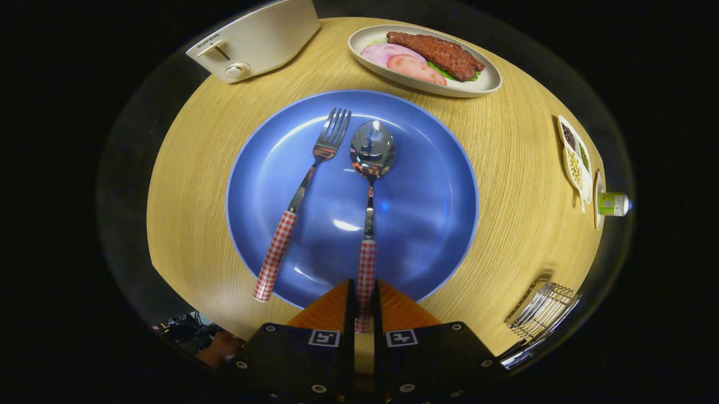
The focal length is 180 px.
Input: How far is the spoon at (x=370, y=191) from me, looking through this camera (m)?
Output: roughly 0.14 m
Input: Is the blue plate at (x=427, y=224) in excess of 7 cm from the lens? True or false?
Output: true
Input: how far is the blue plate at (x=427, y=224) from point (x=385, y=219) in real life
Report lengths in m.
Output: roughly 0.03 m
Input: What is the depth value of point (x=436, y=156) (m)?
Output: roughly 0.14 m
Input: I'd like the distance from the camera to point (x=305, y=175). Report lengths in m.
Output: roughly 0.15 m
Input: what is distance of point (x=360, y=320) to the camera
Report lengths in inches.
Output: roughly 4 in
